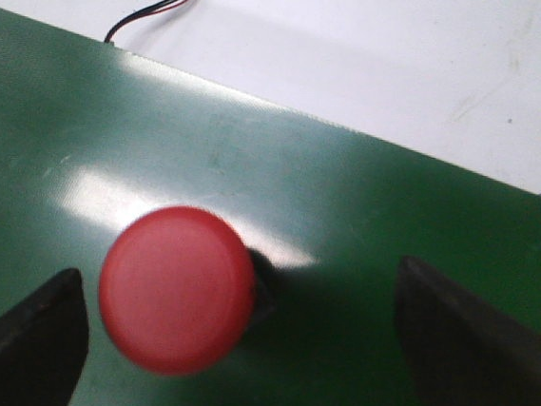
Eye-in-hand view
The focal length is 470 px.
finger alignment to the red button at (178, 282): 0.6 inches to the left, 0.4 inches up.
